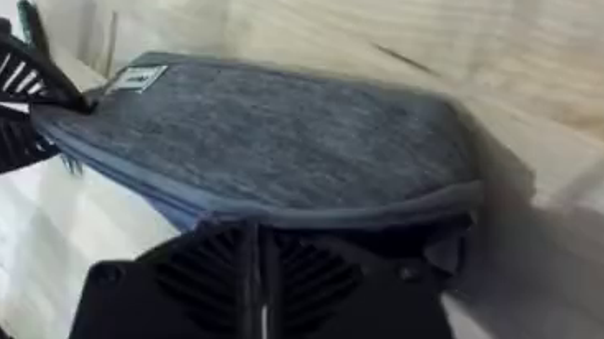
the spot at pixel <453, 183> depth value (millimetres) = 218
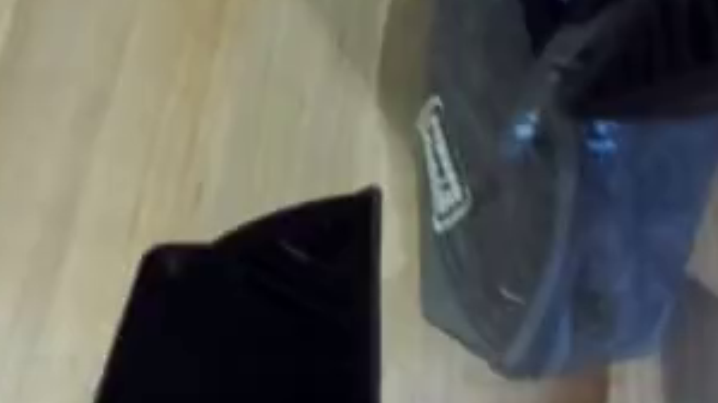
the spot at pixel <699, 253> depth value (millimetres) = 291
